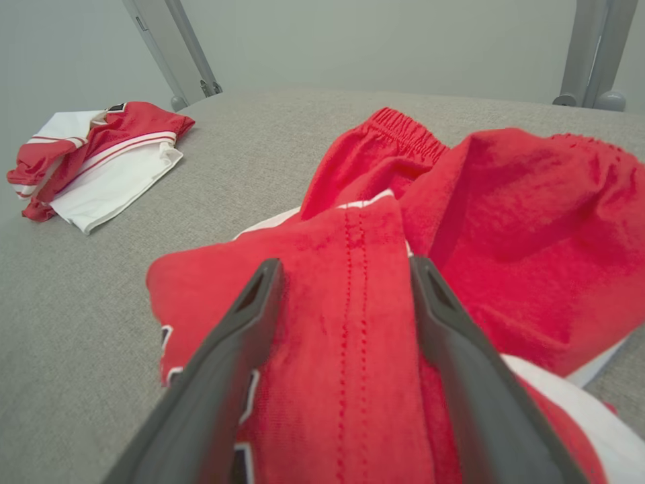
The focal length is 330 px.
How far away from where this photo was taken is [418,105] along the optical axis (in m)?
0.322

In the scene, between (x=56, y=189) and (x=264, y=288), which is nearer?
(x=264, y=288)

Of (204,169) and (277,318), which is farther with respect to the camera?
(204,169)

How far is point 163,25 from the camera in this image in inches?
36.51

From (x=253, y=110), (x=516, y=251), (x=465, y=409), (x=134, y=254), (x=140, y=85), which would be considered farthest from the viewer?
(x=140, y=85)

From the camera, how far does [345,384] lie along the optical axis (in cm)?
8.5

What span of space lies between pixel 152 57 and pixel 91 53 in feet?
0.511

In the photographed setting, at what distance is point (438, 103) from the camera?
320 millimetres

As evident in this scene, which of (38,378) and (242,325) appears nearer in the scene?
(242,325)

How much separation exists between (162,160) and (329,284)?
32.2 cm

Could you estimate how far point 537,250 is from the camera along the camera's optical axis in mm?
129

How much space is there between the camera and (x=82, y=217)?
306mm

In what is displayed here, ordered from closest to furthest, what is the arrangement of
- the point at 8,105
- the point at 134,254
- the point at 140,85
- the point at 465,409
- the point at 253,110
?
the point at 465,409, the point at 134,254, the point at 253,110, the point at 8,105, the point at 140,85

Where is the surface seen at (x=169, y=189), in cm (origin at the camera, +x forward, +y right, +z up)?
(31.8, -14.5, 5.0)

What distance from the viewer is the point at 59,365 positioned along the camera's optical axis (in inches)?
8.36

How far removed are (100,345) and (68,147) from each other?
0.809 feet

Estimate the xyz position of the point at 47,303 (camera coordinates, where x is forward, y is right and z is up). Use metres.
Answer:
(0.259, -0.214, -0.048)

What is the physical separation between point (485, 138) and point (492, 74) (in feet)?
1.802

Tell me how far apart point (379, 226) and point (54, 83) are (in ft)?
3.326

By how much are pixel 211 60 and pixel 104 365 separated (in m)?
1.039

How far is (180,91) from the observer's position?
40.29 inches

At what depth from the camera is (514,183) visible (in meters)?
0.130

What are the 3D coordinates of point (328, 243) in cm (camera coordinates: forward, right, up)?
(11.5, 0.2, 0.0)
